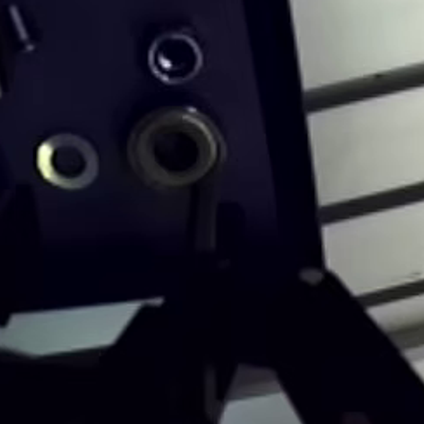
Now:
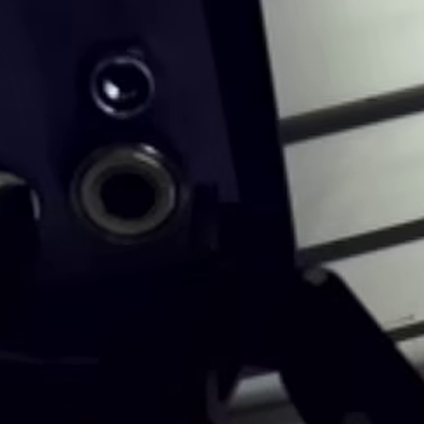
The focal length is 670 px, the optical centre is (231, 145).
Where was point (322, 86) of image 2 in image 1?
[338, 63]
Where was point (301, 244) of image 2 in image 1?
[320, 201]
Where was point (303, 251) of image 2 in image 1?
[323, 209]
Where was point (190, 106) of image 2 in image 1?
[228, 78]
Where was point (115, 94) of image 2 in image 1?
[168, 65]
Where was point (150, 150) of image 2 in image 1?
[196, 112]
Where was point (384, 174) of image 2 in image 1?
[391, 140]
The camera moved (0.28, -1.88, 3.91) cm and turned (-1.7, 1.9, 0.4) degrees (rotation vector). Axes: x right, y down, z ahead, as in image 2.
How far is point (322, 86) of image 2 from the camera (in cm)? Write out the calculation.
Same point in image 1: (338, 63)
Lens distortion: small
Without the rotation = (338, 63) rotated by (1.7, -1.9, -0.4) degrees = (315, 43)
Shift in y = 43 − 86 = -43 px
Pixels from centre = 43 − 145 = -102 px
Depth = (focal length × move down − pixels from centre × move ahead) ÷ shift = (670 × (-1.88) − (-102) × 3.91) ÷ (-43) = (-1259.6 − (-398.82)) ÷ (-43) = -860.78 ÷ (-43) = 20.0 cm
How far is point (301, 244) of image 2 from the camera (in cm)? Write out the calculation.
Same point in image 1: (320, 201)
Lens distortion: small
Without the rotation = (320, 201) rotated by (1.7, -1.9, -0.4) degrees = (298, 180)
Shift in y = 180 − 244 = -64 px
Pixels from centre = 180 − 145 = 35 px
Depth = (focal length × move down − pixels from centre × move ahead) ÷ shift = (670 × (-1.88) − 35 × 3.91) ÷ (-64) = (-1259.6 − 136.85) ÷ (-64) = -1396.45 ÷ (-64) = 21.8 cm
